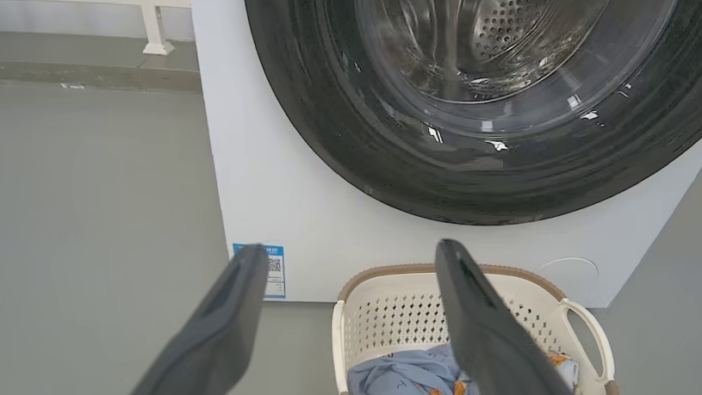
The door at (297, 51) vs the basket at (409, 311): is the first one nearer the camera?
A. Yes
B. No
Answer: A
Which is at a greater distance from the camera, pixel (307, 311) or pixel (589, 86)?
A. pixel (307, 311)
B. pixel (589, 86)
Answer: A
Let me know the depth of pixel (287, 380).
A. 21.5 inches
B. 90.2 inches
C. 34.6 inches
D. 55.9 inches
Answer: A
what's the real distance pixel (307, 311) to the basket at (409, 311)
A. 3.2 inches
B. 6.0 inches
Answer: B
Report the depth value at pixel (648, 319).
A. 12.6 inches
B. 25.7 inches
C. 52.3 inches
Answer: B
